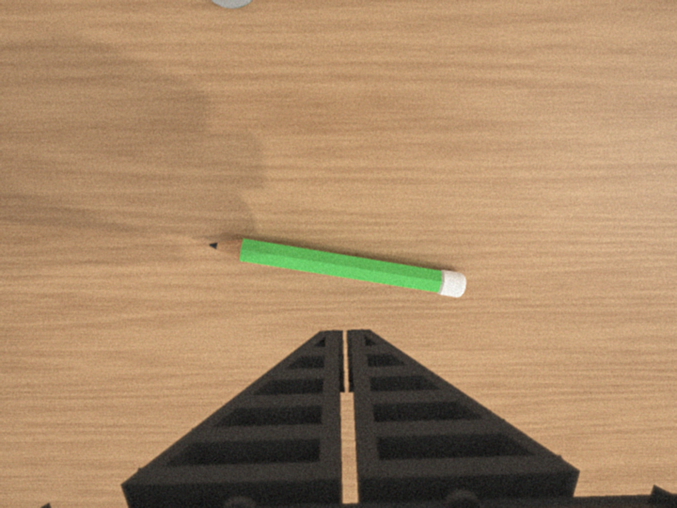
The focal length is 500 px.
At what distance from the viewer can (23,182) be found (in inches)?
6.34

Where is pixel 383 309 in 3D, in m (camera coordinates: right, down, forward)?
(0.017, 0.021, 0.185)

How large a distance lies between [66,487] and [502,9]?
26.0cm

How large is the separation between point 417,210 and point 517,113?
0.043 meters

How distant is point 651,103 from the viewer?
0.496 feet

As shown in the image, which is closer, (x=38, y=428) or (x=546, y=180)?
(x=546, y=180)

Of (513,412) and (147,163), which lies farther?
(513,412)

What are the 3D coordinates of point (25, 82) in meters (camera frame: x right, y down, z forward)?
(-0.092, -0.051, 0.147)

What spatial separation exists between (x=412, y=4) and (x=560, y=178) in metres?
0.072

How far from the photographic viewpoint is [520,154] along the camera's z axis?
0.158 m

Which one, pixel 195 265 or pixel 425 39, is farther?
pixel 195 265

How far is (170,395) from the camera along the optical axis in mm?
203

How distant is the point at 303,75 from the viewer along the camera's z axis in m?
0.147

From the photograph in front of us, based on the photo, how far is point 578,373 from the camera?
0.655 ft

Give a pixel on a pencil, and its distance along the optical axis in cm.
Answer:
[344, 266], 16.7 cm

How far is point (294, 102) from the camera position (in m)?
0.150

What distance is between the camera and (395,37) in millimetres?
142

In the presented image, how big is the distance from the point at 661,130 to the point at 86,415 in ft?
0.778
